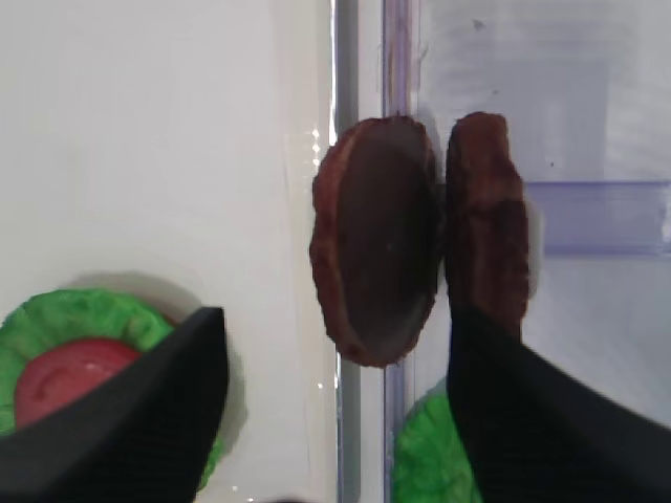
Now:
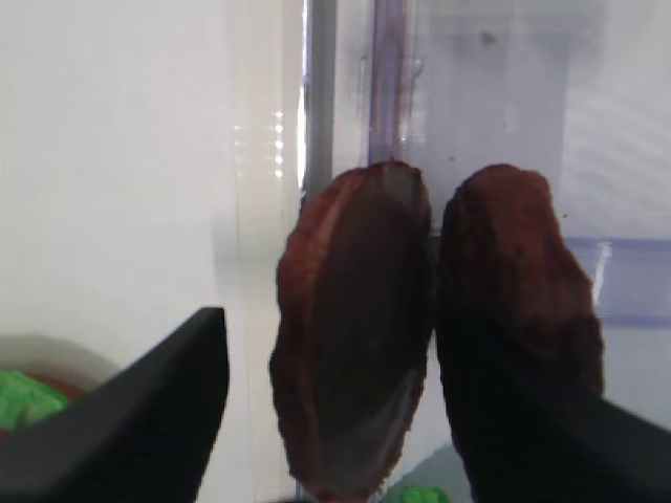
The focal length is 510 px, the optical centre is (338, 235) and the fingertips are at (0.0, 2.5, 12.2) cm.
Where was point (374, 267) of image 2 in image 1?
[384, 188]
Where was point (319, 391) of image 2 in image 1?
[343, 264]
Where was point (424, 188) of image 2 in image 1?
[427, 139]
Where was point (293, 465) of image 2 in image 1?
[328, 327]
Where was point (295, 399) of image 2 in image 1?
[326, 268]
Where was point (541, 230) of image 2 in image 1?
[491, 149]
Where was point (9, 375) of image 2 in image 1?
[117, 296]
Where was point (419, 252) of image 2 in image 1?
[426, 190]
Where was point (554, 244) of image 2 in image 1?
[498, 158]
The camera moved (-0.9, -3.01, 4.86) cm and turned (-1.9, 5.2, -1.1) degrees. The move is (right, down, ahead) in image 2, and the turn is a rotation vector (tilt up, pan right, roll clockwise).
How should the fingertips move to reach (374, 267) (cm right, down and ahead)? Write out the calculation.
Match in image 1: (384, 188)
Lens distortion: small
With the camera's turn undone = (384, 188) rotated by (1.9, -5.2, 1.1) degrees = (339, 172)
Shift in y = 172 - 267 = -95 px
Pixels from centre = 172 - 235 = -63 px
Depth = (focal length * move down - pixels from centre * move ahead) / shift = (510 * (-3.01) - (-63) * 4.86) / (-95) = (-1535.1 - (-306.18)) / (-95) = -1228.92 / (-95) = 12.9 cm
Right of the camera = (x - centre x) * depth / focal length = (374 - 338) * 12.9 / 510 = 0.9 cm
Down from the camera = (y - centre y) * depth / focal length = (267 - 235) * 12.9 / 510 = 0.8 cm
From the fingertips = (right, down, depth) - fingertips = (0.9, 0.8, 12.9) - (0.0, 2.5, 12.2) = (0.9, -1.7, 0.7) cm
Between the fingers? maybe
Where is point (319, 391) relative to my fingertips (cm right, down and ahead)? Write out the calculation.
Match in image 1: (343, 264)
Lens distortion: small
With the camera's turn undone = (343, 264) rotated by (1.9, -5.2, 1.1) degrees = (296, 247)
Shift in y = 247 - 391 = -144 px
Pixels from centre = 247 - 235 = 12 px
Depth = (focal length * move down - pixels from centre * move ahead) / shift = (510 * (-3.01) - 12 * 4.86) / (-144) = (-1535.1 - 58.32) / (-144) = -1593.42 / (-144) = 11.1 cm
Right of the camera = (x - centre x) * depth / focal length = (319 - 338) * 11.1 / 510 = -0.4 cm
Down from the camera = (y - centre y) * depth / focal length = (391 - 235) * 11.1 / 510 = 3.4 cm
From the fingertips = (right, down, depth) - fingertips = (-0.4, 3.4, 11.1) - (0.0, 2.5, 12.2) = (-0.4, 0.9, -1.1) cm
Between the fingers? yes
